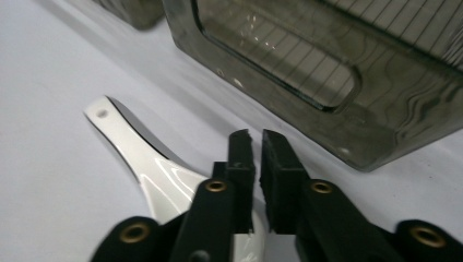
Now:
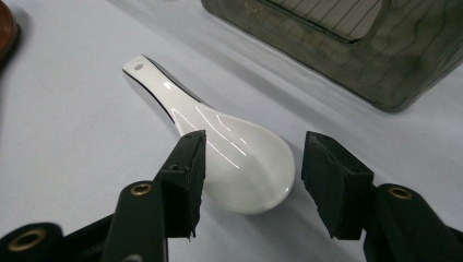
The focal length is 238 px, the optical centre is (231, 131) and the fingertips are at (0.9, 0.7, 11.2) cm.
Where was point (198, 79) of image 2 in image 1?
[167, 126]
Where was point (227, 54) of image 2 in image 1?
[200, 99]
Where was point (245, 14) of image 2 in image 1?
[219, 61]
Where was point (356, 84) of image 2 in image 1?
[329, 142]
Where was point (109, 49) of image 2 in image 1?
[70, 87]
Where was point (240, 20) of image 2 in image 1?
[214, 65]
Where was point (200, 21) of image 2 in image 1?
[172, 59]
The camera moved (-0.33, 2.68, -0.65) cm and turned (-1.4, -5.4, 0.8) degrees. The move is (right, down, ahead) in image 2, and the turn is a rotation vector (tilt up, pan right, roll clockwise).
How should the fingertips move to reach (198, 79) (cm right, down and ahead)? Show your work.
Same point in image 1: (167, 126)
Lens distortion: small
Corrected for the turn = (167, 126) rotated by (1.4, 5.4, -0.8) degrees = (190, 121)
Shift in y = 121 - 79 = 42 px
Pixels from centre = 121 - 131 = -10 px
Depth = (focal length × move down - pixels from centre × move ahead) / shift = (238 × 2.68 - (-10) × (-0.65)) / 42 = (637.84 - 6.5) / 42 = 631.34 / 42 = 15.0 cm
Right of the camera = (x - centre x) × depth / focal length = (198 - 231) × 15.0 / 238 = -2.1 cm
Down from the camera = (y - centre y) × depth / focal length = (79 - 131) × 15.0 / 238 = -3.3 cm
From the fingertips = (right, down, depth) - fingertips = (-2.1, -3.3, 15.0) - (0.9, 0.7, 11.2) = (-3.0, -4.0, 3.8) cm
If I closed now, would that point be between the fingertips? no
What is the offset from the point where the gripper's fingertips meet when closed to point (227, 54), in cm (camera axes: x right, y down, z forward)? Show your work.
Same point in image 1: (200, 99)
Lens distortion: small
Corrected for the turn = (200, 99) rotated by (1.4, 5.4, -0.8) degrees = (222, 94)
Shift in y = 94 - 54 = 40 px
Pixels from centre = 94 - 131 = -37 px
Depth = (focal length × move down - pixels from centre × move ahead) / shift = (238 × 2.68 - (-37) × (-0.65)) / 40 = (637.84 - 24.05) / 40 = 613.79 / 40 = 15.3 cm
Right of the camera = (x - centre x) × depth / focal length = (227 - 231) × 15.3 / 238 = -0.3 cm
Down from the camera = (y - centre y) × depth / focal length = (54 - 131) × 15.3 / 238 = -5.0 cm
From the fingertips = (right, down, depth) - fingertips = (-0.3, -5.0, 15.3) - (0.9, 0.7, 11.2) = (-1.2, -5.7, 4.1) cm
If I closed now, would that point be between the fingertips? no
